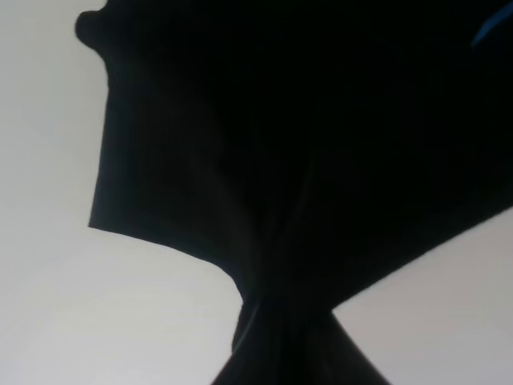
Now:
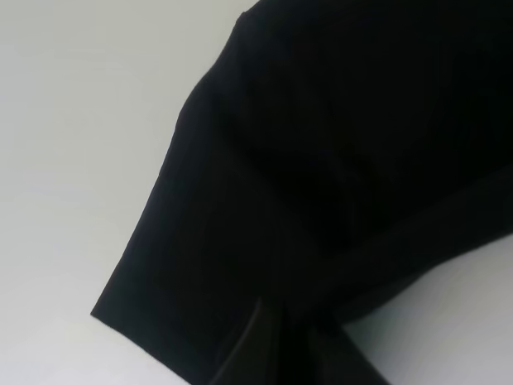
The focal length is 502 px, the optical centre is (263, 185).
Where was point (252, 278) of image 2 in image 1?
[186, 185]
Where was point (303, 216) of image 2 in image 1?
[210, 120]
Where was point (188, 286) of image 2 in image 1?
[136, 208]
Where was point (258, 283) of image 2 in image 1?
[191, 187]
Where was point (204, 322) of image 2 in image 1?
[159, 232]
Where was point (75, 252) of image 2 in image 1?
[34, 207]
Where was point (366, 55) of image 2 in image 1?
out of view
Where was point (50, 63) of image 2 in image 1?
out of view
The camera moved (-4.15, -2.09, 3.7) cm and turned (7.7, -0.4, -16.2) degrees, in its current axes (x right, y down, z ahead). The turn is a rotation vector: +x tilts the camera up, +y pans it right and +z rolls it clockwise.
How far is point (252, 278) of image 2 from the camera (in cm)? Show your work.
In image 1: (186, 185)
Lens distortion: small
Without the rotation = (186, 185) rotated by (-7.7, 0.4, 16.2) degrees = (183, 231)
Shift in x = 183 − 252 = -69 px
Pixels from centre = 183 − 263 = -80 px
Depth = (focal length × move right − pixels from centre × move ahead) ÷ shift = (502 × (-4.15) − (-80) × 3.7) ÷ (-69) = (-2083.3 − (-296)) ÷ (-69) = -1787.3 ÷ (-69) = 25.9 cm
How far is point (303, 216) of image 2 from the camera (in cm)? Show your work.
In image 1: (210, 120)
Lens distortion: small
Without the rotation = (210, 120) rotated by (-7.7, 0.4, 16.2) degrees = (225, 175)
Shift in x = 225 − 303 = -78 px
Pixels from centre = 225 − 263 = -38 px
Depth = (focal length × move right − pixels from centre × move ahead) ÷ shift = (502 × (-4.15) − (-38) × 3.7) ÷ (-78) = (-2083.3 − (-140.6)) ÷ (-78) = -1942.7 ÷ (-78) = 24.9 cm
